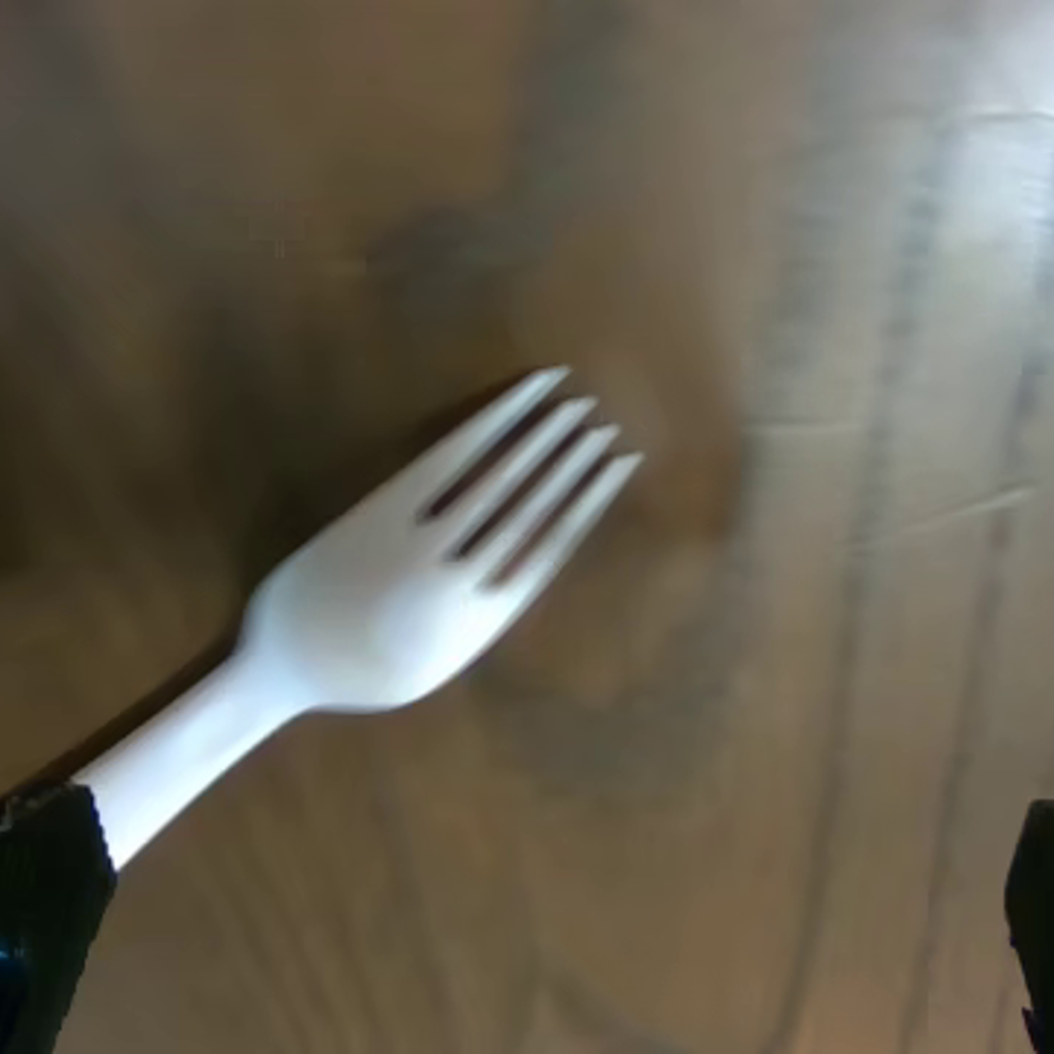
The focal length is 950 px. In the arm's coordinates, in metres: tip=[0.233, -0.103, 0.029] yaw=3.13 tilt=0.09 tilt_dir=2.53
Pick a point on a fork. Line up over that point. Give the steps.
Fork: at (393, 598)
Going straight down, the gripper lands at: (523, 629)
Error right in the picture ≈ -0.017 m
Error up in the picture ≈ 0.010 m
Picture right, in the arm's axes = (cos(yaw), sin(yaw)) = (cos(3.13), sin(3.13)) = (-1.000, 0.012)
Picture up, in the arm's axes = (-sin(yaw), cos(yaw)) = (-0.012, -1.000)
Move = error right × picture right + error up × picture up = -0.017 × (-1.000, 0.012) + 0.010 × (-0.012, -1.000) = (0.017, -0.010) m
Target = tip + move = (0.233, -0.103) + (0.017, -0.010) = (0.250, -0.113) m
Distance to move = √(0.017² + (-0.010)²) = 0.01972 m
Already lined up (within 0.02 m)? 0.01972 < 0.02, so yes
